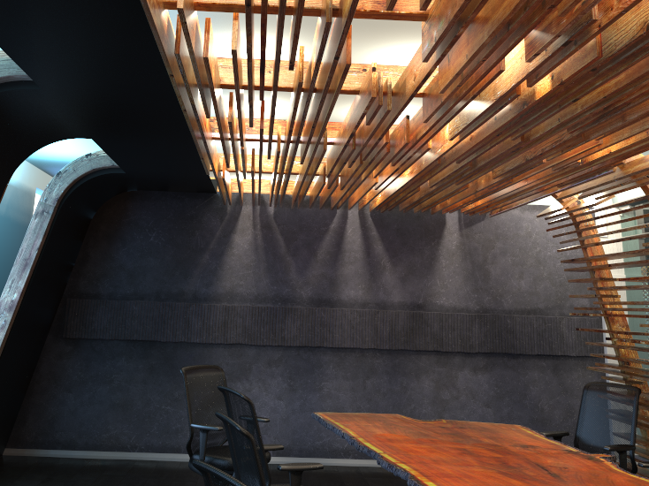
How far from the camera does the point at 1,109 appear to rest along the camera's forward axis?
5039 millimetres

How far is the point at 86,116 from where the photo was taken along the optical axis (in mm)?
5474

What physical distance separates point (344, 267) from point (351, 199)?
0.90 metres

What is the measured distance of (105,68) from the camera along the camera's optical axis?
4.27 m

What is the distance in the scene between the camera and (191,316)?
9.50 m

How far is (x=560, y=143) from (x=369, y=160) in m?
1.58

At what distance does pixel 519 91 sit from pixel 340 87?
0.97 m

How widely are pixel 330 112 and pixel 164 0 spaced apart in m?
1.54

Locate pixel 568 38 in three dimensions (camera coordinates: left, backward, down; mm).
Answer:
(-1053, -3282, -872)

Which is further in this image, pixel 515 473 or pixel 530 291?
pixel 530 291

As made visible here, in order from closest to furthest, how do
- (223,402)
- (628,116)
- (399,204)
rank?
(628,116), (223,402), (399,204)

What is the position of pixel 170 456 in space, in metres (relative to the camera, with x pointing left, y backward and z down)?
(1.77, -9.38, 2.39)

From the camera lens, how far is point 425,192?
8119mm

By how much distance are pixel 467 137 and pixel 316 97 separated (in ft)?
4.79

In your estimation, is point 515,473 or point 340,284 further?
point 340,284

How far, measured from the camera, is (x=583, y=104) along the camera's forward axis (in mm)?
4495

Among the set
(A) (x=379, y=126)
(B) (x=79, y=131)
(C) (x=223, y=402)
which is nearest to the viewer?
(A) (x=379, y=126)

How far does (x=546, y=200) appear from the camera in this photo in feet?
40.0

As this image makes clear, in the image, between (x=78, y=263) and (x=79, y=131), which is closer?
(x=79, y=131)

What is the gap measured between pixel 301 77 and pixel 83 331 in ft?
20.7

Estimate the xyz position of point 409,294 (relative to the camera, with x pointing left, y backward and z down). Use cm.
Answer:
(-103, -977, 60)

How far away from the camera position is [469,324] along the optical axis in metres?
9.79

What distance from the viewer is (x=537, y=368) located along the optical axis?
9.84 metres
